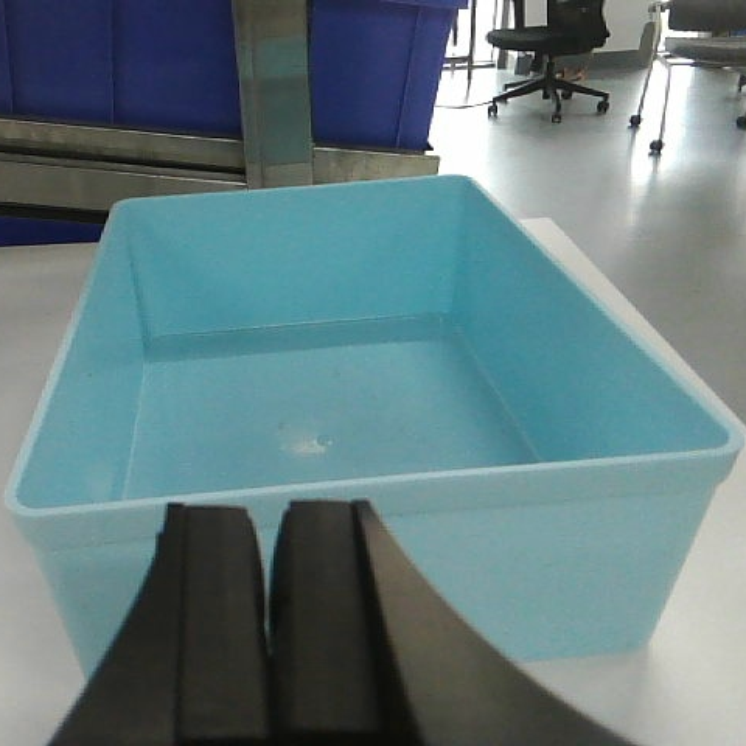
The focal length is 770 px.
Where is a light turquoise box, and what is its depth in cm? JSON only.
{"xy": [372, 390], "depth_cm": 47.8}
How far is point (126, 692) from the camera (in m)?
0.072
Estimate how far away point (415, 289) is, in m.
0.546
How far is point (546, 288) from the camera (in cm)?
38.9
